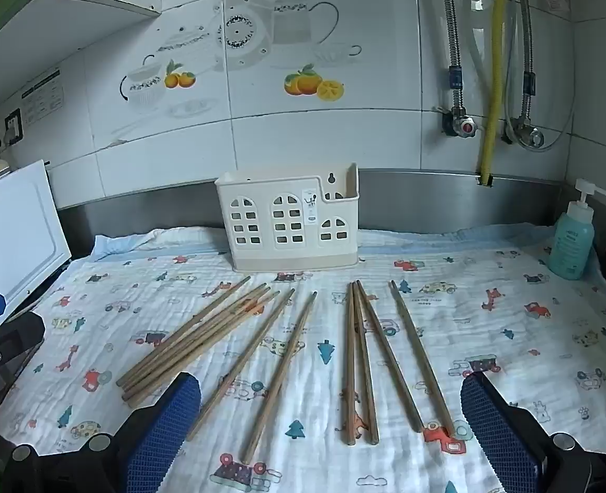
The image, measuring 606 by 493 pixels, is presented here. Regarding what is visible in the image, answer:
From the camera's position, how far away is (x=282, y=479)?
0.197m

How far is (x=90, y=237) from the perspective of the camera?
653mm

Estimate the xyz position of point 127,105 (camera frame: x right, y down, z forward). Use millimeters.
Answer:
(-354, -292, 539)

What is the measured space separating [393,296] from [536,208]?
39.1cm

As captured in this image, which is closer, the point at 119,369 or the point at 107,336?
the point at 119,369

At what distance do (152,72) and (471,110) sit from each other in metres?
0.591

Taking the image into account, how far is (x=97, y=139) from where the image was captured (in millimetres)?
572

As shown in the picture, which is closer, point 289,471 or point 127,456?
point 127,456

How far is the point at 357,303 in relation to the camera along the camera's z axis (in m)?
0.385

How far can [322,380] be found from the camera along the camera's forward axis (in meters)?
0.286

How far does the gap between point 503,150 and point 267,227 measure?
448 millimetres

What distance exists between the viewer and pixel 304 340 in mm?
339

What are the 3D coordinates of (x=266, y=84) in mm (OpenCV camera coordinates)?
(-67, -283, 509)

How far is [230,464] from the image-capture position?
0.210 metres

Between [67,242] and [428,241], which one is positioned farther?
[67,242]

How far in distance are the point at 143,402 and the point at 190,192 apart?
0.408 meters

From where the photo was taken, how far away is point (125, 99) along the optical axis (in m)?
0.533

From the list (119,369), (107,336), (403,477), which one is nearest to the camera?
(403,477)

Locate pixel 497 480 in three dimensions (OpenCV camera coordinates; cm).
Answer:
(14.5, 17.2, 16.1)

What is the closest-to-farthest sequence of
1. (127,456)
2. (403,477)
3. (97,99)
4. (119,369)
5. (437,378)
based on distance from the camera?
(127,456), (403,477), (437,378), (119,369), (97,99)

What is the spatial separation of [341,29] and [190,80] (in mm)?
278

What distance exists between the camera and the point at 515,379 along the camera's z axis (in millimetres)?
246

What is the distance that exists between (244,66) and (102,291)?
1.494ft
